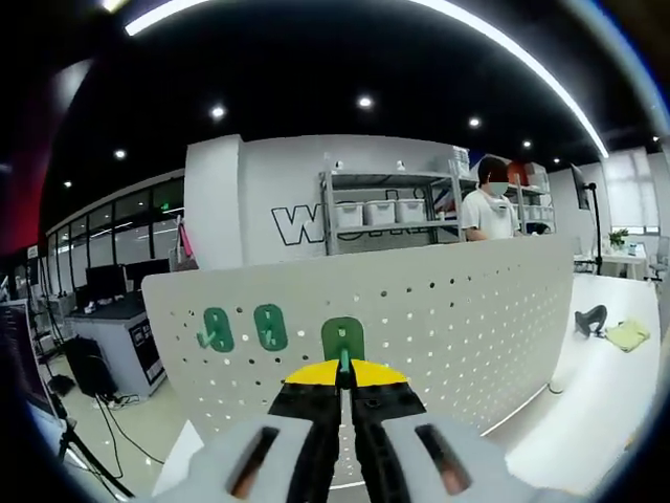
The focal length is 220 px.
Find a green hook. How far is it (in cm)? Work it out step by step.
Location: (342, 341)
Endpoints: (322, 347), (363, 344)
Apparent size = √((363 - 322)² + (347 - 344)²) = 41 px
Actual size ≈ 2.4 cm
Distance from the camera = focal length × actual size / apparent size = 220 × 2.4 / 41 = 12.9 cm
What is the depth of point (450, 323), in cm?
21.0
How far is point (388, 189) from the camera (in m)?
2.71
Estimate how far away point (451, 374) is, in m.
0.22
